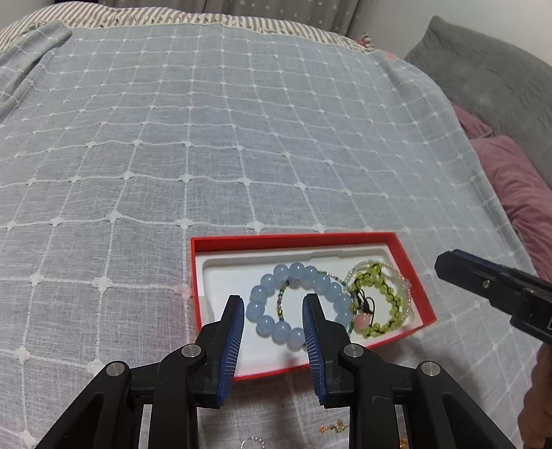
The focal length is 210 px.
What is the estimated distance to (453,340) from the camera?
219mm

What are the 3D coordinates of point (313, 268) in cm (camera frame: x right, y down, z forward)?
(2.8, 2.7, 18.4)

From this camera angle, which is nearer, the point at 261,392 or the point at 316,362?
the point at 316,362

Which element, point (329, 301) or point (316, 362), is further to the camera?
point (329, 301)

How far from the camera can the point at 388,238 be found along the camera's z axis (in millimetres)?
221

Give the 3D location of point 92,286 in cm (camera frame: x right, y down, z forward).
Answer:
(-15.2, 4.5, 16.4)

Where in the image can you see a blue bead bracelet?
[296,307]

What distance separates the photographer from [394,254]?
21.8 cm

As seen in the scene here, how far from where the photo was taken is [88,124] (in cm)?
30.0

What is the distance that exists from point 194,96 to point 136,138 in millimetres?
192

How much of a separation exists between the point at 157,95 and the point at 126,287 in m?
0.412

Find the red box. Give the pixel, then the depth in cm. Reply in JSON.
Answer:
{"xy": [406, 271], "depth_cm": 20.4}

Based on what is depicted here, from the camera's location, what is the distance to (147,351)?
0.150 metres

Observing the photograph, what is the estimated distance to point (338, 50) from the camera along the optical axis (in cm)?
63.4

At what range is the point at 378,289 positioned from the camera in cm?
19.8

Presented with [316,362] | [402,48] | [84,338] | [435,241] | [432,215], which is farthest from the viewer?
[402,48]

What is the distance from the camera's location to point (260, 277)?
0.178m

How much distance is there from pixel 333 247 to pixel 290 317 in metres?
0.071

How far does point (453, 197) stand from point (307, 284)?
0.456 metres
